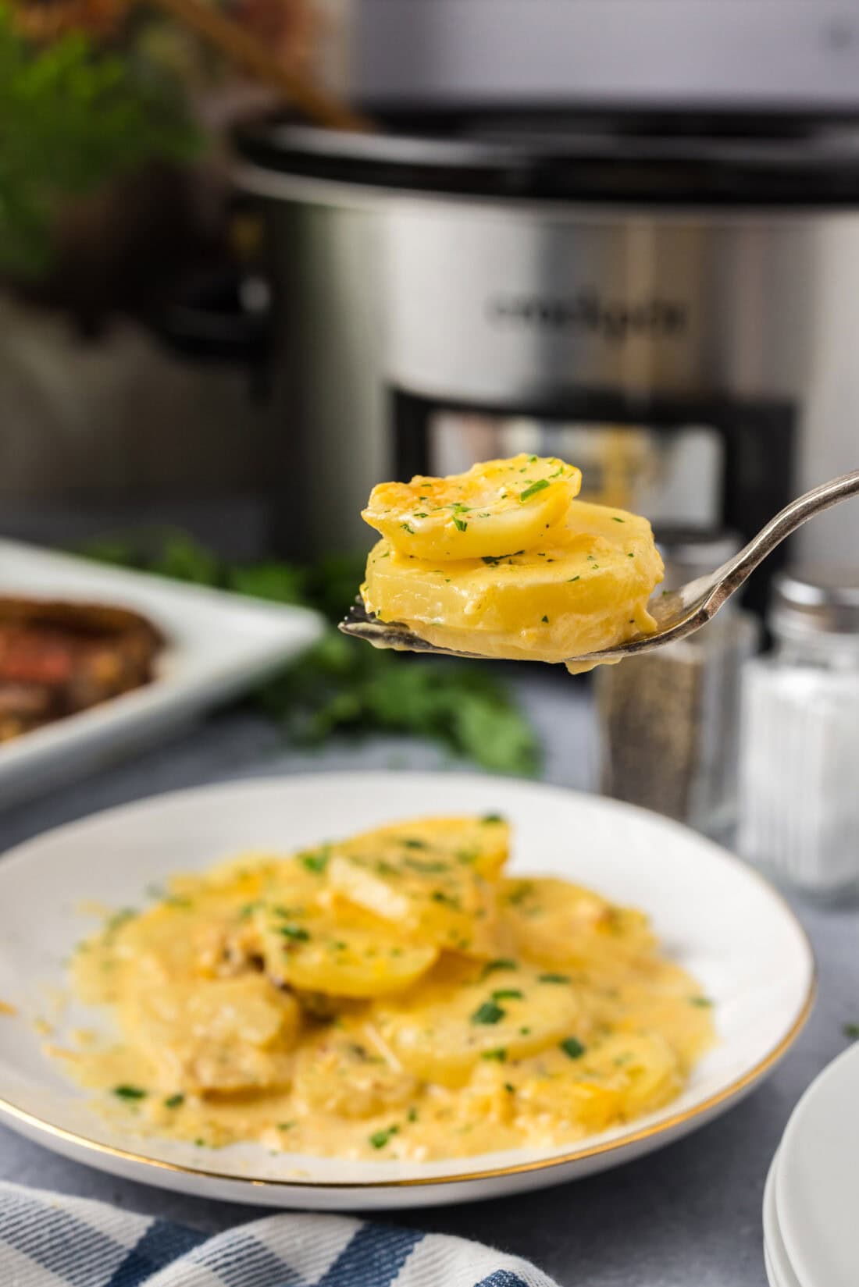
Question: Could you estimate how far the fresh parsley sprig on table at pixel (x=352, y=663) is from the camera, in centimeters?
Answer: I'd say 85.6 centimeters.

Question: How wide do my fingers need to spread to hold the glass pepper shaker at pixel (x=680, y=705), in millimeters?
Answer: Maybe 42 millimeters.

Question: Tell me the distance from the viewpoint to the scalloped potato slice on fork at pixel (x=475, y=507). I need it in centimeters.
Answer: 53.5 centimeters, roughly.

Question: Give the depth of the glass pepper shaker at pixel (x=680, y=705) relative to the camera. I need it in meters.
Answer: Estimated at 0.730 meters.

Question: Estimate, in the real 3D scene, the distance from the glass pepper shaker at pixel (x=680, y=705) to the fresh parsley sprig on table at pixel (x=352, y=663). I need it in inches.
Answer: About 6.3 inches.

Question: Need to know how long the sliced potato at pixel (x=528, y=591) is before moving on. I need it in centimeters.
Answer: close to 6.3 centimeters

